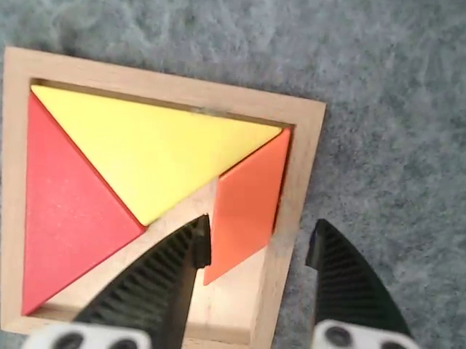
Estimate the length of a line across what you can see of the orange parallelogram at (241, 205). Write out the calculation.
True span ≈ 2.6 cm
Endpoints: (215, 200), (276, 212)
Apparent span = √((276 − 215)² + (212 − 200)²) = 62 px
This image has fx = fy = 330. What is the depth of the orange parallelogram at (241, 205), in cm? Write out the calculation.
Depth = focal length × true span / apparent span = 330 × 2.6 / 62 = 13.8 cm
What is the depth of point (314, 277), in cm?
15.3
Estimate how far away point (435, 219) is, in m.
0.147
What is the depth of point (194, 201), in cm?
14.4
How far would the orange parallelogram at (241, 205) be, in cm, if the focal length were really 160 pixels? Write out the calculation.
Depth = focal length × true span / apparent span = 160 × 2.6 / 62 = 6.7 cm
